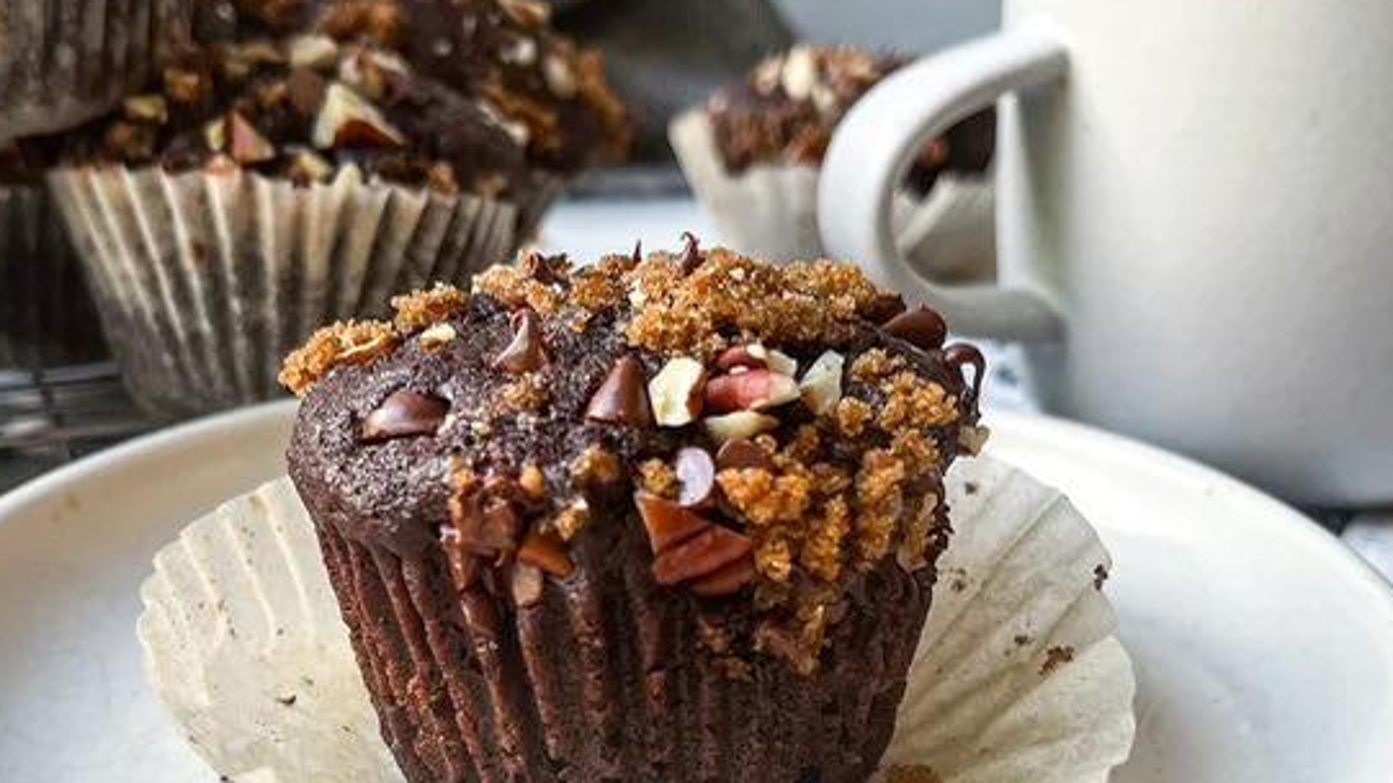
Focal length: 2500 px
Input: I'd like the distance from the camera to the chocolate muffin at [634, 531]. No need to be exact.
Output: About 25 cm.
